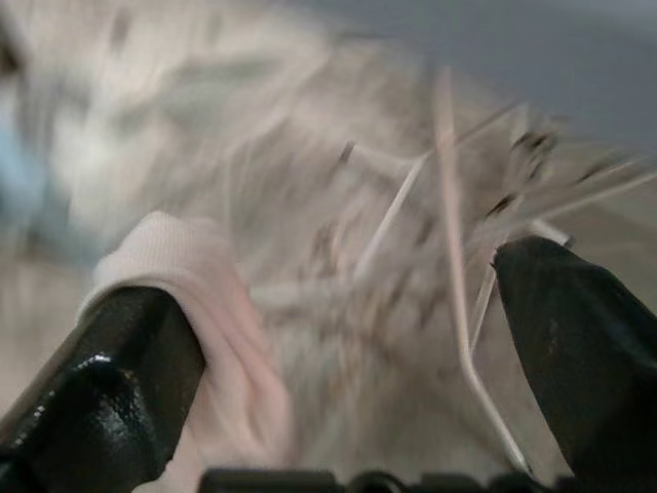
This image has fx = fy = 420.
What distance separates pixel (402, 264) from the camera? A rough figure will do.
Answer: roughly 34 inches
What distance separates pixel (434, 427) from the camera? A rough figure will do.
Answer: roughly 29 inches
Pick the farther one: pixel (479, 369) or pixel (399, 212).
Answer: pixel (399, 212)
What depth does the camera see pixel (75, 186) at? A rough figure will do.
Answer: roughly 34 inches
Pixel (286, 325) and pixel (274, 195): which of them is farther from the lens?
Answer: pixel (274, 195)
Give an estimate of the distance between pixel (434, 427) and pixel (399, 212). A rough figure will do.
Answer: roughly 17 inches
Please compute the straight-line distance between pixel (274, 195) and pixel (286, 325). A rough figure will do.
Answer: roughly 12 inches
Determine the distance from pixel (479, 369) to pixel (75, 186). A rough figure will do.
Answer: roughly 36 inches
